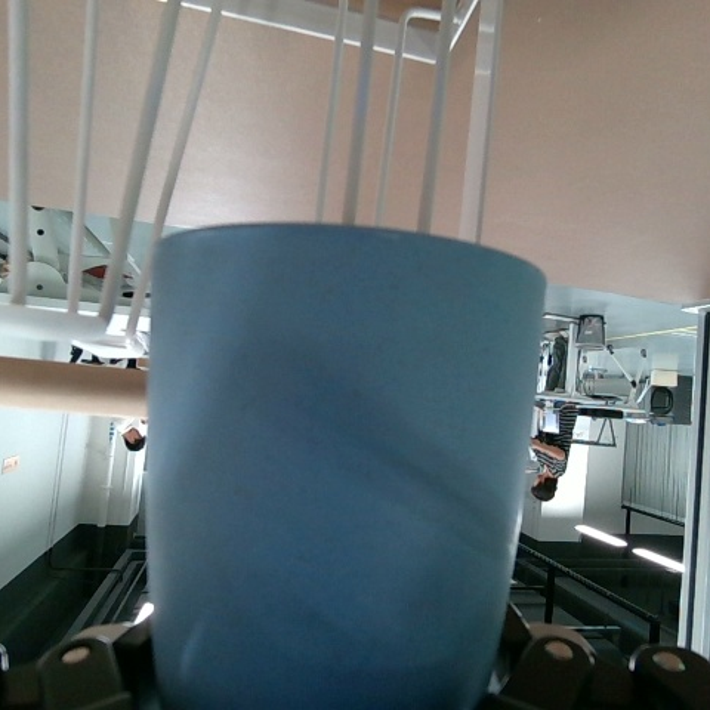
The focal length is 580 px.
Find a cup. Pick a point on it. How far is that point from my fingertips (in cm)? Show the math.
Where the fingertips would meet: pixel (344, 578), depth ≈ 16.4 cm
Cup: pixel (339, 474), depth ≈ 8.8 cm
Ahead = object depth - fingertip depth = 8.8 - 16.4 = -7.6 cm
Right of the fingertips ≈ 0.4 cm
Down from the fingertips ≈ -4.5 cm
Straight-line distance = sqrt(ahead^2 + right^2 + down^2) = sqrt((-7.6)^2 + 0.4^2 + (-4.5)^2) = 8.8 cm
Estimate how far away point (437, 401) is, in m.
0.09
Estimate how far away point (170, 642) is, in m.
0.10
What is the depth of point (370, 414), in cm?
8.8
